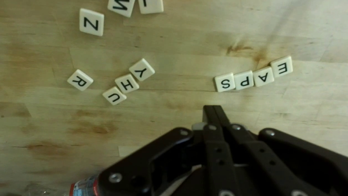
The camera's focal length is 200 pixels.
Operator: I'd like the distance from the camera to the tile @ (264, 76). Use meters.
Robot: 0.206
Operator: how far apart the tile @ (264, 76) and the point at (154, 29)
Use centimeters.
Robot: 11.8
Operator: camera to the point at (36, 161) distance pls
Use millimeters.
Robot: 293
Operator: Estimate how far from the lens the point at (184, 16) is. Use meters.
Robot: 0.172
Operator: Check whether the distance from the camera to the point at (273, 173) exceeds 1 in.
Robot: Yes.
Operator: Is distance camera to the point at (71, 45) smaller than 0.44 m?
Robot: Yes.
